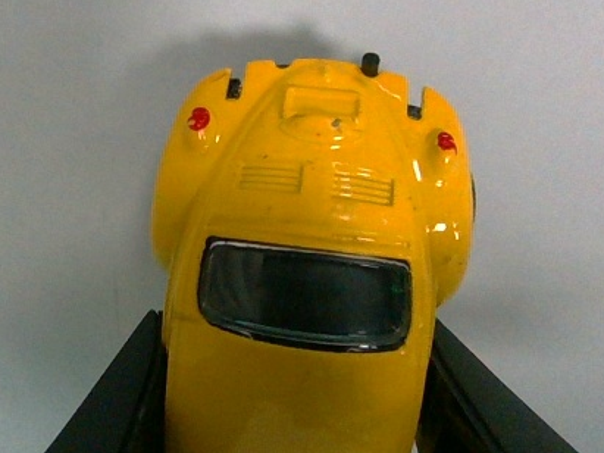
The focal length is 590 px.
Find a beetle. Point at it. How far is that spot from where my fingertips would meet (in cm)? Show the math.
Where the fingertips would meet: at (274, 314), depth ≈ 10.2 cm
Beetle: at (304, 272), depth ≈ 7.1 cm
Ahead = object depth − fingertip depth = 7.1 − 10.2 = -3.1 cm
Right of the fingertips ≈ 0.1 cm
Down from the fingertips ≈ -1.1 cm
Straight-line distance = √(ahead² + right² + down²) = √((-3.1)² + 0.1² + (-1.1)²) = 3.3 cm
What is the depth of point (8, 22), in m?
0.108
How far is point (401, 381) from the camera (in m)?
0.072
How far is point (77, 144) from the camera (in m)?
0.117
